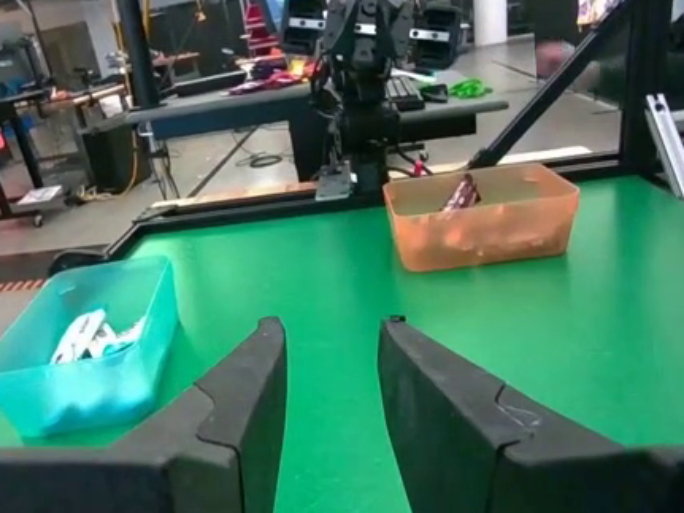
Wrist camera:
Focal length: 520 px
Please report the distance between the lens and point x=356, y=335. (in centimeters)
46.1 cm
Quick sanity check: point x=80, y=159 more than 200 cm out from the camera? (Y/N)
Y
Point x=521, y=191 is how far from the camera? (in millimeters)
635 mm
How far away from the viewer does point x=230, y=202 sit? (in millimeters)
824 mm
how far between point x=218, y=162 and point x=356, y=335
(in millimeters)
4123 mm
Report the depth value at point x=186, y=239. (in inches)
28.9 in
